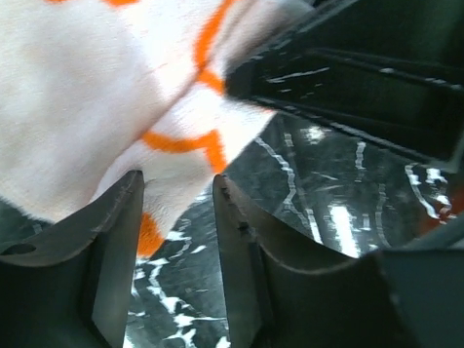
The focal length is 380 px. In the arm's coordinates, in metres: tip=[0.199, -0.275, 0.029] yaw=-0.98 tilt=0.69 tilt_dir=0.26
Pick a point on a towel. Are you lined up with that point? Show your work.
Towel: pixel (55, 40)
Going straight down, the gripper lands at: (173, 183)
Offset right in the picture ≈ -0.043 m
Offset up in the picture ≈ 0.055 m
Picture right, in the arm's axes = (cos(yaw), sin(yaw)) = (cos(-0.98), sin(-0.98)) = (0.557, -0.830)
Picture up, in the arm's axes = (-sin(yaw), cos(yaw)) = (0.830, 0.557)
Move = offset right * picture right + offset up * picture up = -0.043 * (0.557, -0.830) + 0.055 * (0.830, 0.557) = (0.022, 0.066) m
New position = tip + move = (0.199, -0.275) + (0.022, 0.066) = (0.221, -0.209) m
Length of the move = sqrt(0.022^2 + 0.066^2) = 0.070 m
Lined up (within 0.02 m)? 0.070 >= 0.02, so no
